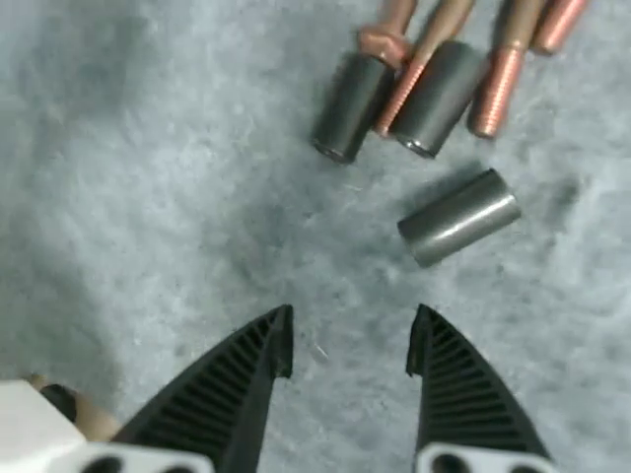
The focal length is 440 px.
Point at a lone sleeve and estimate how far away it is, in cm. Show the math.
Position in the image: (458, 218)
Edges: (408, 247), (509, 190)
Span in pixels = sqrt((509 - 408)^2 + (247 - 190)^2) = 116 px
True span ≈ 3.4 cm
Distance from the camera = focal length * true span / span in pixels = 440 * 3.4 / 116 = 12.9 cm
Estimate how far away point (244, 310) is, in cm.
17.2
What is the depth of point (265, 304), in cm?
16.9
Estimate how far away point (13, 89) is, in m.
0.233
